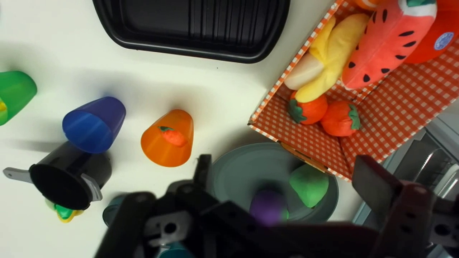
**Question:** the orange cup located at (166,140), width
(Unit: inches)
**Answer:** 3.5 inches

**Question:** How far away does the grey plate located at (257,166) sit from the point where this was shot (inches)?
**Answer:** 19.3 inches

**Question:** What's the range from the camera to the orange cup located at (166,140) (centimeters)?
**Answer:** 44.7 centimeters

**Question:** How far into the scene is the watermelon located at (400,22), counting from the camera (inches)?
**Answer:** 9.1 inches

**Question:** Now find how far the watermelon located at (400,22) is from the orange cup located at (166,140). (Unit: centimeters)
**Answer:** 35.5 centimeters

